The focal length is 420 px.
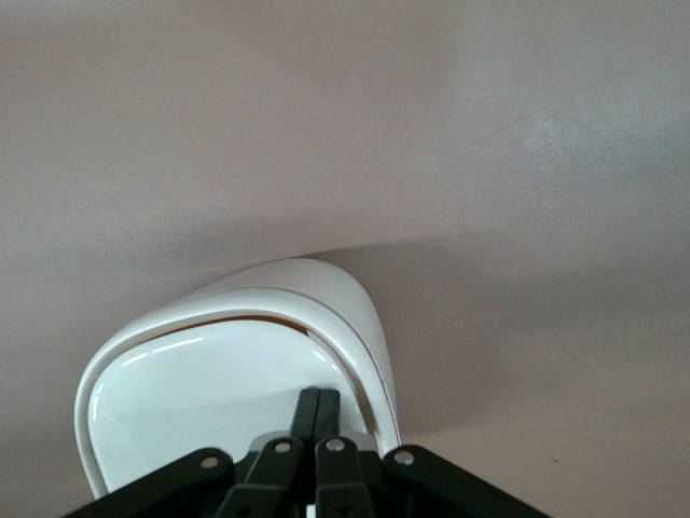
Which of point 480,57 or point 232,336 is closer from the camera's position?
point 232,336

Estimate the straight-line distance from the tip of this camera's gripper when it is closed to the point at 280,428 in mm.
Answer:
21

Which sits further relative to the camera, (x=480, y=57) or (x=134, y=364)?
(x=480, y=57)

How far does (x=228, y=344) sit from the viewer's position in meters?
0.151

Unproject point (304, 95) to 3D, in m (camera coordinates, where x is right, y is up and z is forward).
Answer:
(-0.029, 0.106, 0.267)

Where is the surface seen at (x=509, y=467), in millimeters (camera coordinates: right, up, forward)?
(117, -153, 302)

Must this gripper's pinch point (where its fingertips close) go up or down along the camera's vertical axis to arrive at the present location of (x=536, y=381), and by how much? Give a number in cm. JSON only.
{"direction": "down", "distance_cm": 3.2}

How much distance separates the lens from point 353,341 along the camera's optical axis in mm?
158

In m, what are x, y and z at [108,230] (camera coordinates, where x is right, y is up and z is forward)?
(-0.170, 0.021, 0.291)

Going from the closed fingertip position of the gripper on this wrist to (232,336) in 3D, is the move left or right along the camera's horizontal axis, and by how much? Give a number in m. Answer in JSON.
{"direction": "left", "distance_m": 0.033}

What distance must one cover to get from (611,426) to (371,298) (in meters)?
0.193

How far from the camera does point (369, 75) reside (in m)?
0.261

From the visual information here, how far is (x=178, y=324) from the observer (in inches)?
6.03

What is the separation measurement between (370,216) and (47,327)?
255 millimetres

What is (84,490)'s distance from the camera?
0.332 m

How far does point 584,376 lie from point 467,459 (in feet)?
0.336

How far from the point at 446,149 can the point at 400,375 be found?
6.20 inches

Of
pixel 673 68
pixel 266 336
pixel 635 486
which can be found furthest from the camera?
pixel 635 486

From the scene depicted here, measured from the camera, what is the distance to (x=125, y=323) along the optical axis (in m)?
0.303

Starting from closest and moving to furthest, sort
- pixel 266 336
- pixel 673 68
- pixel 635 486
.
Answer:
pixel 266 336 → pixel 673 68 → pixel 635 486

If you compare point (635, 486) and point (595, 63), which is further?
point (635, 486)

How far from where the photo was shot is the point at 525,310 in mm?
281

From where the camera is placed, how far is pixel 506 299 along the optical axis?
0.919 ft

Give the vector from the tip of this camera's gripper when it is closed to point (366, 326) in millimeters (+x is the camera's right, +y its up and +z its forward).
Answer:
(17, 22, 38)

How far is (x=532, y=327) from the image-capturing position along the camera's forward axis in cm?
28.2

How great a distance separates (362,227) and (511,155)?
4.15 inches

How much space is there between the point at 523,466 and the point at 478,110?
25.3cm
